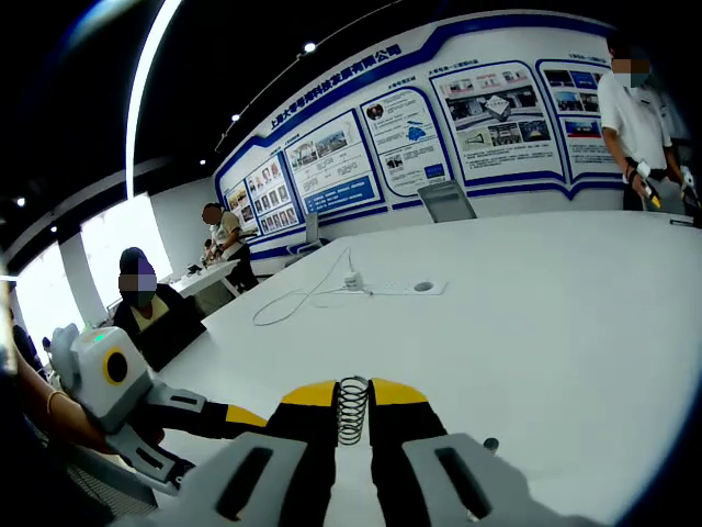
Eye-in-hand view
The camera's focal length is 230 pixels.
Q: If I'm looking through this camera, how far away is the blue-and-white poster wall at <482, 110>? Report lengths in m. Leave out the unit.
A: 1.371
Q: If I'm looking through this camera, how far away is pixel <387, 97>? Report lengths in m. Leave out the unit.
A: 1.736
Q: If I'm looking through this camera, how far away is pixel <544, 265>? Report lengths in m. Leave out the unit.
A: 0.368
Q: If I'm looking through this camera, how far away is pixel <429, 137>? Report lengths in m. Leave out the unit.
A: 1.762
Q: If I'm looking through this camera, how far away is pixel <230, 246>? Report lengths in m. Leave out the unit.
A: 2.329
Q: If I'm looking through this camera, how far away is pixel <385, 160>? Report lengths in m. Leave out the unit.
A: 2.103
